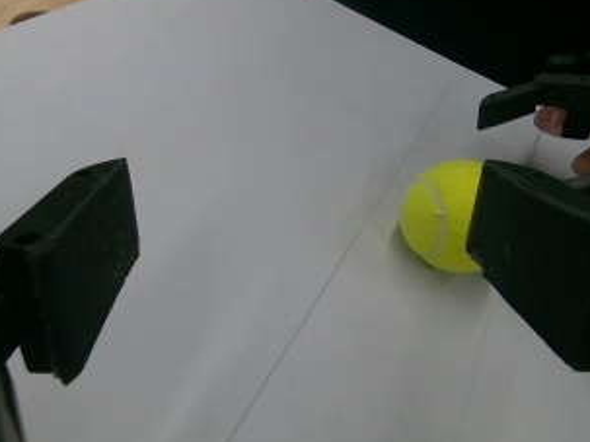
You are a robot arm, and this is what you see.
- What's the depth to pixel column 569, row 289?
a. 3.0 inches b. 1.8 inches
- a
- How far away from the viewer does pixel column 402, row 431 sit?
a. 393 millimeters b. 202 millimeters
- b
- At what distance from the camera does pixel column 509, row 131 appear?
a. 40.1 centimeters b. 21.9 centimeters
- a
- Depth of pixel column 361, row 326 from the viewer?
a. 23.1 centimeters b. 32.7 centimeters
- a
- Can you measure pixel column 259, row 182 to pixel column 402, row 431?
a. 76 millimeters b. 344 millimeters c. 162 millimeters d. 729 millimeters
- c
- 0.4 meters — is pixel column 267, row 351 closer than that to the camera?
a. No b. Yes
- b
